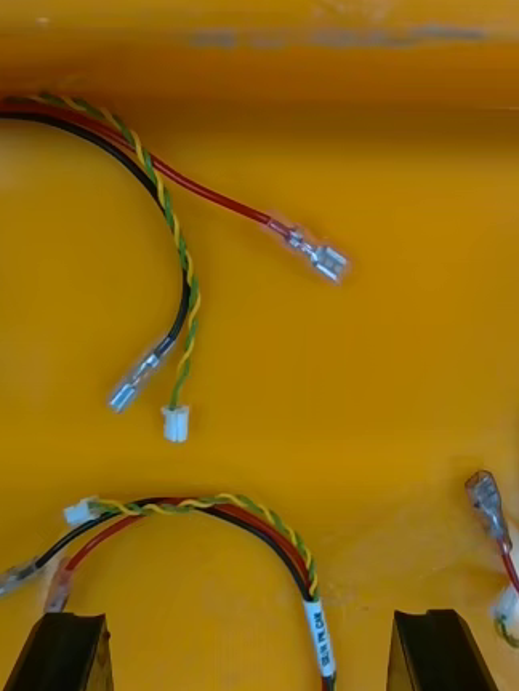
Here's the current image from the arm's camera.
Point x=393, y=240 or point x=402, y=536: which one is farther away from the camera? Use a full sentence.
Seen from the camera, of point x=393, y=240 and point x=402, y=536 the further one is point x=402, y=536.

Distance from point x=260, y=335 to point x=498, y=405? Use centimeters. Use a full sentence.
In the real scene, point x=498, y=405 and point x=260, y=335 are separated by 6.1 cm, point to point.

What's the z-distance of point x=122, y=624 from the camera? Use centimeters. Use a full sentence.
Along the camera's viewing axis, point x=122, y=624 is 17.7 cm out.

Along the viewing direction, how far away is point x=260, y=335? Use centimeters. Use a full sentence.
Point x=260, y=335 is at a depth of 14.9 cm.

